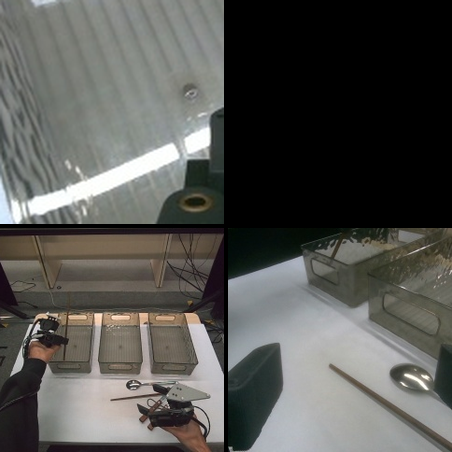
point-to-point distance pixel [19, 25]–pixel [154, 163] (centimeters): 10.8
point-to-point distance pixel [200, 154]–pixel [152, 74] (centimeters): 5.1
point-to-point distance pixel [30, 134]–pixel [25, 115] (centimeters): 0.9
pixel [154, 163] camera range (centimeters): 20.3
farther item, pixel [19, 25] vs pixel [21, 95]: pixel [19, 25]
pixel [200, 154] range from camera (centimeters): 19.9
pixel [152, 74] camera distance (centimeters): 21.9
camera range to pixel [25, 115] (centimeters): 19.3
